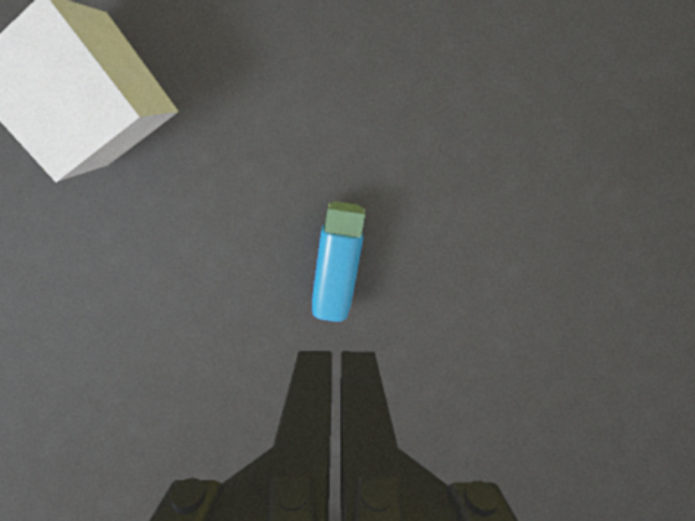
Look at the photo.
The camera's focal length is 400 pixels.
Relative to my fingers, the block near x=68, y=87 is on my left.
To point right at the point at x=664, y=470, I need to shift 19 centimeters to the right and 14 centimeters down.
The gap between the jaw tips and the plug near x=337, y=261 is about 7 centimeters.
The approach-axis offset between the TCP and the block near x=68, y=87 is 6 centimeters.
